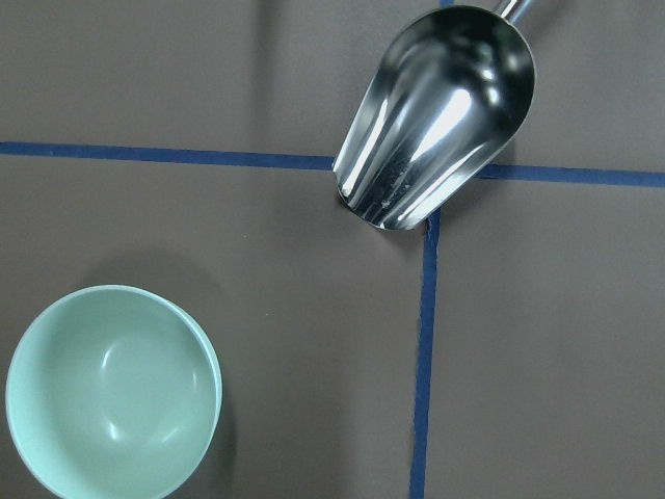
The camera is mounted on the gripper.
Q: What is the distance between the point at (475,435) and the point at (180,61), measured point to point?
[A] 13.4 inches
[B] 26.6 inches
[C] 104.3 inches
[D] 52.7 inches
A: [A] 13.4 inches
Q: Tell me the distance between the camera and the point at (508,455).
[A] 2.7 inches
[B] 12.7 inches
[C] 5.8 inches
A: [B] 12.7 inches
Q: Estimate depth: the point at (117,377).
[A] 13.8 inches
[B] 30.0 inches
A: [A] 13.8 inches
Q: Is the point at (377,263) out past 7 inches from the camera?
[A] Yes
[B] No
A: [A] Yes
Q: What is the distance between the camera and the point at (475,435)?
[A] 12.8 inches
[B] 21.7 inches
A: [A] 12.8 inches
